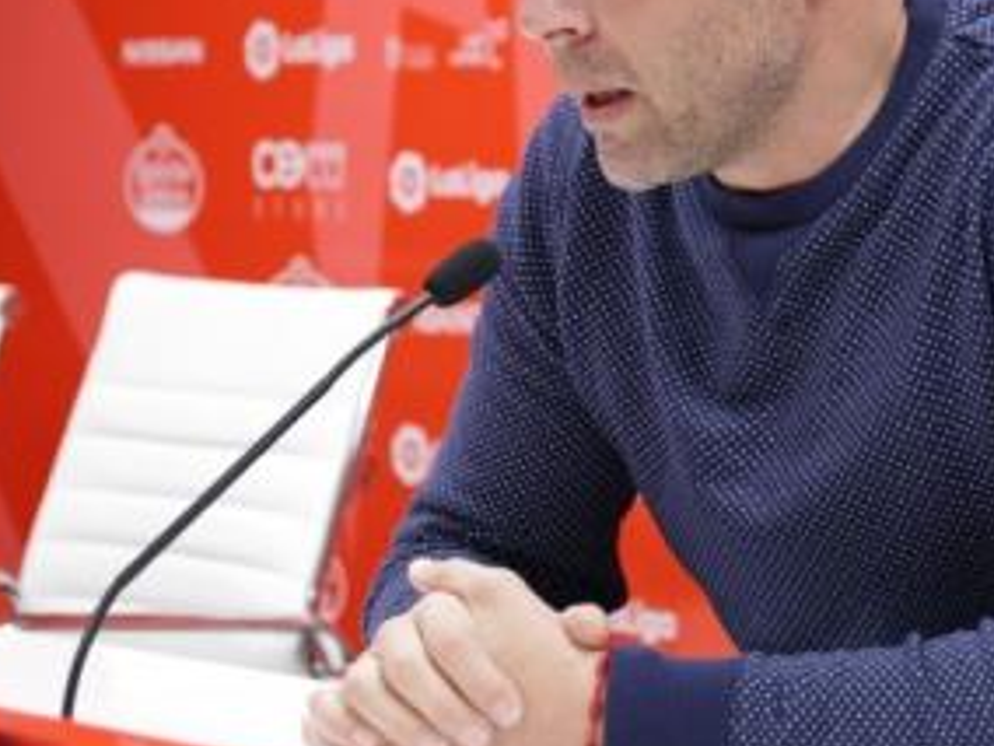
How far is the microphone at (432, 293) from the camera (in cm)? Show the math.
Edges: (493, 237), (62, 686)
Real size across the view ≈ 41.6 cm
Size in pixels = √((493 − 62)² + (686 − 237)²) = 622 px
Focal length ≈ 2740 px
Depth = focal length × real size / size in pixels = 2740 × 41.6 / 622 = 183.3 cm
